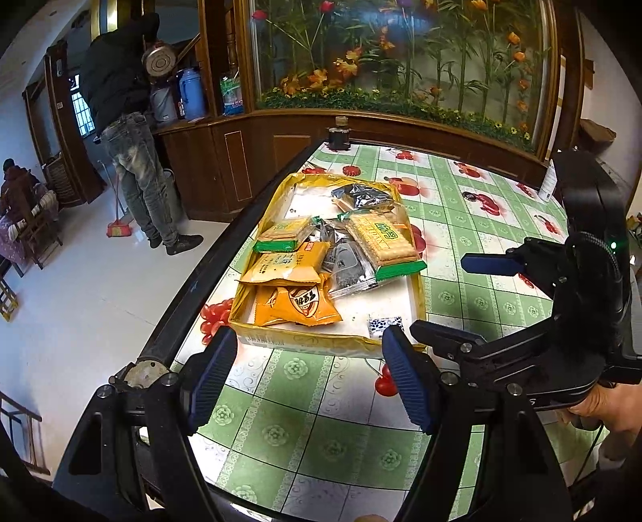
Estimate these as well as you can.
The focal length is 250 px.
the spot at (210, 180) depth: 152.4 cm.
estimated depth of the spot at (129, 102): 81.6 cm.
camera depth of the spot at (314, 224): 34.1 cm.
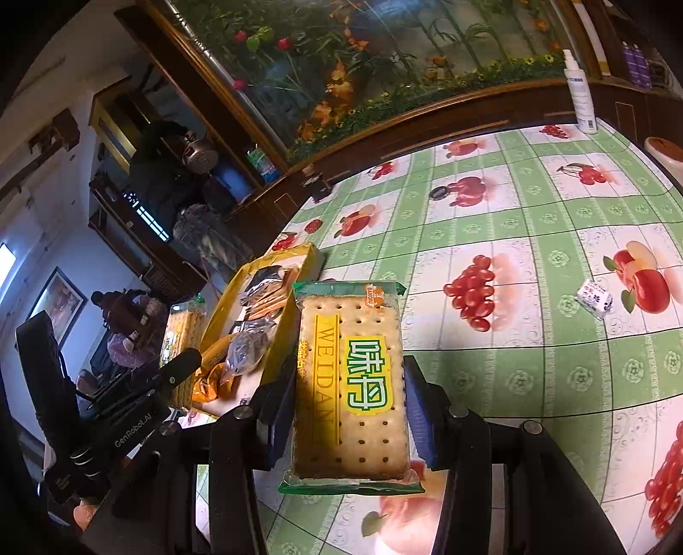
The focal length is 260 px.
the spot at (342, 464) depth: 8.2 cm.
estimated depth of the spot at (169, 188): 120.2 cm.
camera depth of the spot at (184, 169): 127.1 cm.
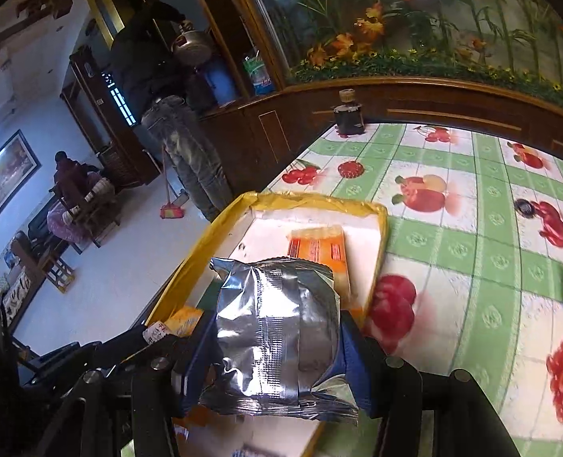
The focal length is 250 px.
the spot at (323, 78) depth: 110.9 cm.
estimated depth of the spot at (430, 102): 85.5 cm.
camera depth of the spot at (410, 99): 90.6 cm.
